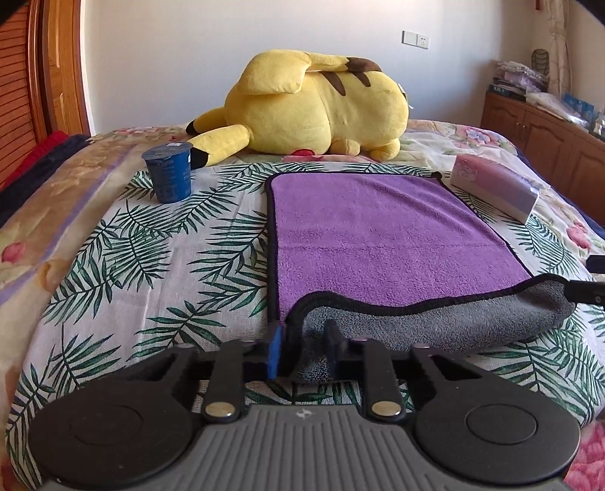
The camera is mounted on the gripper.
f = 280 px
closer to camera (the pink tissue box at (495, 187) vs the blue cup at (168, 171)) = The blue cup
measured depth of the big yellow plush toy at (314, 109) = 47.8 cm
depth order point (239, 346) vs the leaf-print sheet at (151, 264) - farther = The leaf-print sheet at (151, 264)
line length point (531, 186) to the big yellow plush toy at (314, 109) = 41.4 cm
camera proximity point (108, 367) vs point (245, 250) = Point (108, 367)
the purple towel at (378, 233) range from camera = 28.5 cm
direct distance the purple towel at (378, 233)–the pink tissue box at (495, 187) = 26.1 cm
